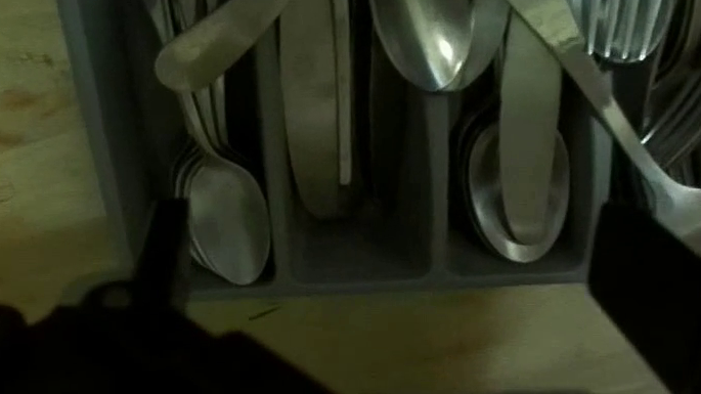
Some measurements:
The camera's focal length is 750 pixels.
Which one's further back, pixel column 434, row 244 or pixel column 393, row 14?
pixel column 434, row 244
I'm trying to tell which is farther from the camera, the cutlery tray located at column 363, row 254 or the silver fork located at column 564, row 30.
the cutlery tray
how far away is pixel column 289, row 271 from the camera in this shot
I need it in cm.
about 32 centimeters
